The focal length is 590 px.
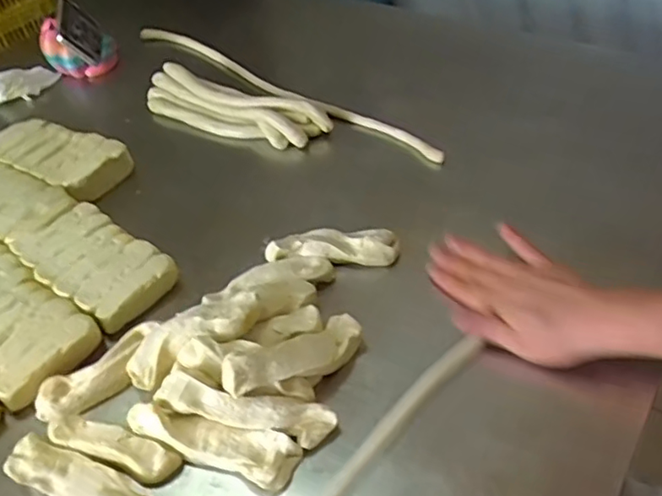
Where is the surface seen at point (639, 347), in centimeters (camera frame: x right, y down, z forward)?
(25.3, 8.1, 48.1)

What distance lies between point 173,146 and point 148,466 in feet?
1.659

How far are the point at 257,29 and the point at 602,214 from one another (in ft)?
3.271

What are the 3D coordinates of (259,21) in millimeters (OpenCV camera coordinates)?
(-191, -606, 1566)

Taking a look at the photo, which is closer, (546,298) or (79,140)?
(546,298)

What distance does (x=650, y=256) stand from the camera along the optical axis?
1388 millimetres

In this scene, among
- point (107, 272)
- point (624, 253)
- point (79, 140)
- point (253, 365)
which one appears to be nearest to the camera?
point (253, 365)

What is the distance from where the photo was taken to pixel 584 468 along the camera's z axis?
0.467m

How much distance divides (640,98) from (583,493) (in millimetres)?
805

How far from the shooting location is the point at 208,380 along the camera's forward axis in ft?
1.742

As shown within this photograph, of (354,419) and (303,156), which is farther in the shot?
(303,156)

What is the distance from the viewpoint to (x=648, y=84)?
1.038 metres

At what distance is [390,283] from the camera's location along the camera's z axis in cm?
63.0

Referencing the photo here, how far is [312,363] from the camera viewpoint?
20.59 inches

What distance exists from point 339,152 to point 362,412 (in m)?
0.398

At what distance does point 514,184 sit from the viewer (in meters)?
1.295

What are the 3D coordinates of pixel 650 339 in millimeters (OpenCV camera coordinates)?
(259, 74, 475)

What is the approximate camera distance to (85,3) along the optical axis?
7.949 feet

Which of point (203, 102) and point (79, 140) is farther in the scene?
point (203, 102)

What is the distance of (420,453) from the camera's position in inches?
19.69

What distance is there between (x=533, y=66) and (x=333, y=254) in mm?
527

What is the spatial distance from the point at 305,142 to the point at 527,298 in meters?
0.383

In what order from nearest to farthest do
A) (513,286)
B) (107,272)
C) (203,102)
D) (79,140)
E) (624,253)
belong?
(513,286) < (107,272) < (79,140) < (203,102) < (624,253)
